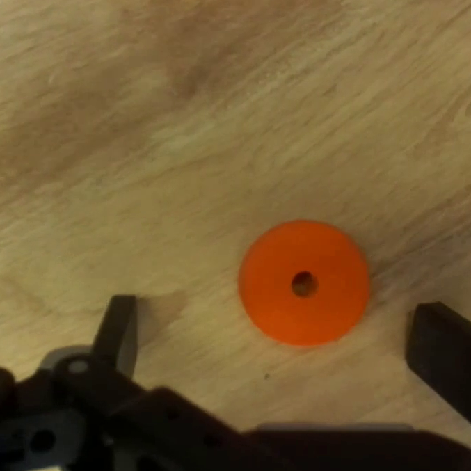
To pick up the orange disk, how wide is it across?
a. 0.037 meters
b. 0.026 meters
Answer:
a
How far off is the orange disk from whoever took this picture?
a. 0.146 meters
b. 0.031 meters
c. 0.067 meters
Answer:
a
